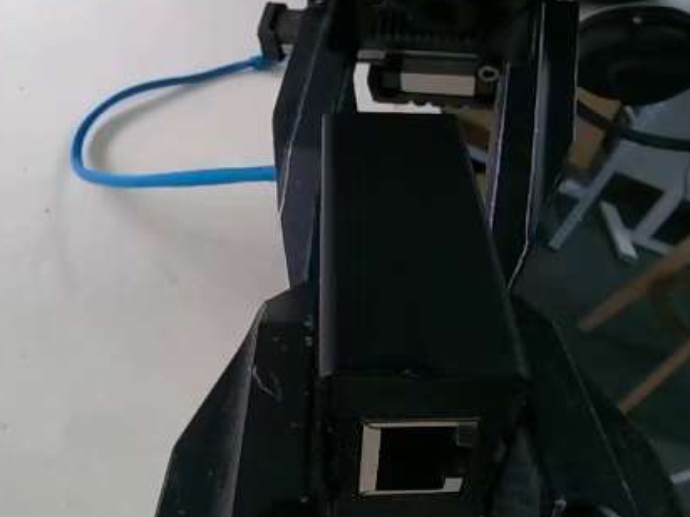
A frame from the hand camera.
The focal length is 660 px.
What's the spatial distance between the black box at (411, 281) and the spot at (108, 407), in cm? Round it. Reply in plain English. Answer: The segment joining the black box at (411, 281) and the spot at (108, 407) has a length of 20 centimetres.
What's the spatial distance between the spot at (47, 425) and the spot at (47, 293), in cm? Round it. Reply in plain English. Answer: The segment joining the spot at (47, 425) and the spot at (47, 293) has a length of 6 centimetres.
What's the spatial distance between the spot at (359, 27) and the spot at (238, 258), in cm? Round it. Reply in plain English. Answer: The segment joining the spot at (359, 27) and the spot at (238, 258) has a length of 18 centimetres.
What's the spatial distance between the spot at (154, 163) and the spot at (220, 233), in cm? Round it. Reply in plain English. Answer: The segment joining the spot at (154, 163) and the spot at (220, 233) has a length of 6 centimetres.
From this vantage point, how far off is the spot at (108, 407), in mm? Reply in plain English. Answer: The range from the camera to the spot at (108, 407) is 235 millimetres.
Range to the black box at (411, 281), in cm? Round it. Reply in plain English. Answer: Along the camera's viewing axis, the black box at (411, 281) is 7 centimetres out.
